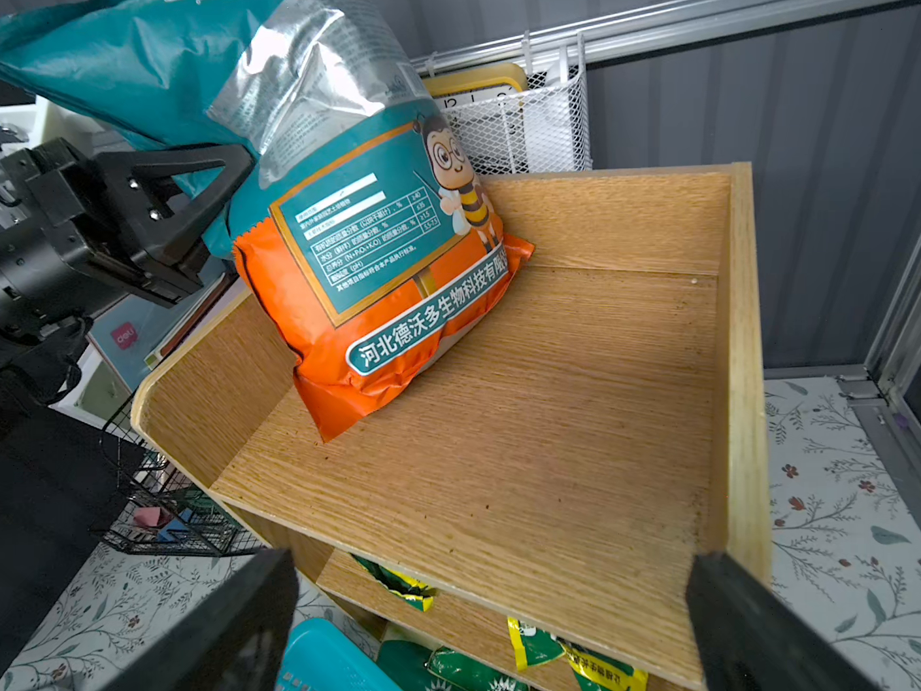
Prompt: Distance the end effector must still advance to draw level with the larger fertilizer bag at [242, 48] in metres?
Response: 0.205 metres

Prompt: Left of the end effector or right of it, where's the larger fertilizer bag?
Response: Left

Prompt: What's the depth to the shelf board at [456, 623] in metres?
Response: 0.344 metres

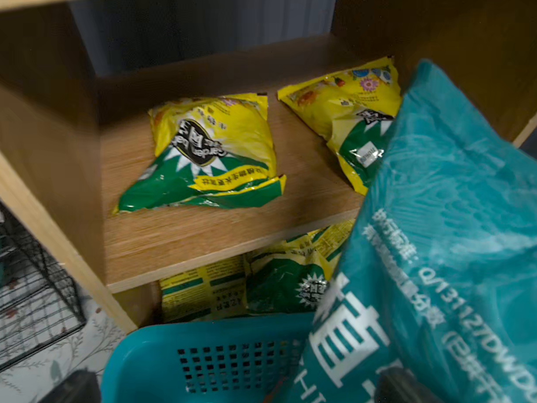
Prompt: Distance the end effector must still advance to draw level with the shelf board at [159, 242] in metres?
Response: 0.114 metres

Prompt: Left of the end effector or right of it, where's the shelf board at [159, 242]?
Response: Left

Prompt: What's the depth to the small yellow-and-green fertilizer bag at [214, 165] in metres?
Response: 0.198 metres

